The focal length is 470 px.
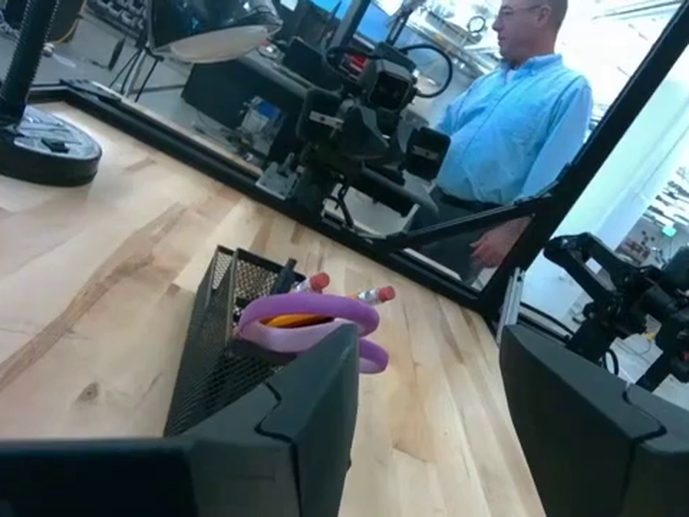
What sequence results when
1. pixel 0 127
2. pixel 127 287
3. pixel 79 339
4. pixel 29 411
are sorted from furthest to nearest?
pixel 0 127
pixel 127 287
pixel 79 339
pixel 29 411

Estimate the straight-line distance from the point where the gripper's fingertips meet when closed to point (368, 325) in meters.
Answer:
0.105

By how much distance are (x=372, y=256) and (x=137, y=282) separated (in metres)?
0.362

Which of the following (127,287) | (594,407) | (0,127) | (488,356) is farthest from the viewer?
(488,356)

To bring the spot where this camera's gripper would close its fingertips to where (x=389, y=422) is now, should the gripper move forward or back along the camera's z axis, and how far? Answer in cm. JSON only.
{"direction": "forward", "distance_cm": 23.9}

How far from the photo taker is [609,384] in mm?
70

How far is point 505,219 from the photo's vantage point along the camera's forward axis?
74.5 centimetres

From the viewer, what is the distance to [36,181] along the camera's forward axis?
0.430m

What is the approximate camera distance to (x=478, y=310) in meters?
0.698

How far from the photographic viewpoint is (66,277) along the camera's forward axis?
1.088 feet

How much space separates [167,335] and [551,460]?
0.964 ft

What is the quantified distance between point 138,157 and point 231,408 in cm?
57.1

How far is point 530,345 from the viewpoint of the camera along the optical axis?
8.9cm

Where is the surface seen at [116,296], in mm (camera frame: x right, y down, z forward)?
(-155, 26, 335)

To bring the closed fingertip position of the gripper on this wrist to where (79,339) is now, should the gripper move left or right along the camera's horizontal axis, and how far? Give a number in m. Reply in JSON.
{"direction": "left", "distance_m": 0.176}

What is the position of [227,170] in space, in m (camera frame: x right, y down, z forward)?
(-0.156, -0.119, 0.648)

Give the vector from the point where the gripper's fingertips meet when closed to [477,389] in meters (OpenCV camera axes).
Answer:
(0.113, 0.112, 0.346)

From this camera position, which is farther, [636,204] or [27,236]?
[636,204]

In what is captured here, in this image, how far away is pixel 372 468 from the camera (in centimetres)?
30.1

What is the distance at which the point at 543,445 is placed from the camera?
0.081m

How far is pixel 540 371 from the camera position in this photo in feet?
0.266

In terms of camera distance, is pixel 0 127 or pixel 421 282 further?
pixel 421 282

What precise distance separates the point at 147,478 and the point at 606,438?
0.058 m

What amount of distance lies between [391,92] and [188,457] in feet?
1.772

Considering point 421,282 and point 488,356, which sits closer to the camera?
point 488,356

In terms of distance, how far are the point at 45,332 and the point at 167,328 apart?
0.071 meters

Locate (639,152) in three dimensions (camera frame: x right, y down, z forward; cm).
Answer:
(238.9, -85.8, 353.5)
